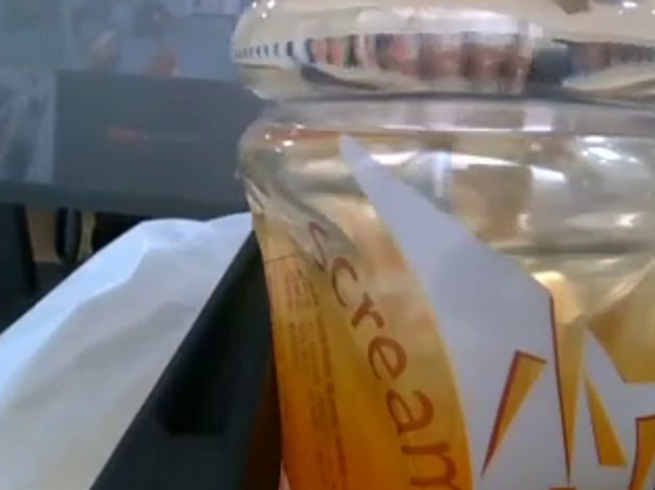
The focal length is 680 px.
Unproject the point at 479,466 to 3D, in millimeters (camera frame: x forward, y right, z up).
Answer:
(78, 18, -26)

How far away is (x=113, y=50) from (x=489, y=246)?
1.709ft

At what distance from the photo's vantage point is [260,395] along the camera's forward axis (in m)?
0.089

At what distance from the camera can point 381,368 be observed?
0.079 m

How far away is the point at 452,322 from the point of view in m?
0.074

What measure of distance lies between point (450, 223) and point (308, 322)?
0.074ft

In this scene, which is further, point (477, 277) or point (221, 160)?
point (221, 160)

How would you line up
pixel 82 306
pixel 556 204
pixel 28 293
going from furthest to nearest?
pixel 28 293, pixel 82 306, pixel 556 204

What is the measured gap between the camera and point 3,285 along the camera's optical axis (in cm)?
62.9

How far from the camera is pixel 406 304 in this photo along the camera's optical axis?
75 mm

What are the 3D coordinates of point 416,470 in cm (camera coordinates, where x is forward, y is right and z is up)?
(8.0, 1.1, -2.7)

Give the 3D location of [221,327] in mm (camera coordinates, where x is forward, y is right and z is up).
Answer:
(100, -15, -12)

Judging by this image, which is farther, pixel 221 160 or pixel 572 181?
pixel 221 160

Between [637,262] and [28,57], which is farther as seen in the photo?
[28,57]

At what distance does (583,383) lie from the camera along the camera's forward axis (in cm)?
7.6

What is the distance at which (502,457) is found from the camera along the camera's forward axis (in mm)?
77

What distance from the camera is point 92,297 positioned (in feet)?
0.874

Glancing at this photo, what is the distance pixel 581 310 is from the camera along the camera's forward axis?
74 millimetres

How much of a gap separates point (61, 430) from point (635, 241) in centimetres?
25.9

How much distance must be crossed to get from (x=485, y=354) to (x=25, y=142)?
551mm

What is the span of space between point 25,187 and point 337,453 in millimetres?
532

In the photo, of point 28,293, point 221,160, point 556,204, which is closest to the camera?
point 556,204
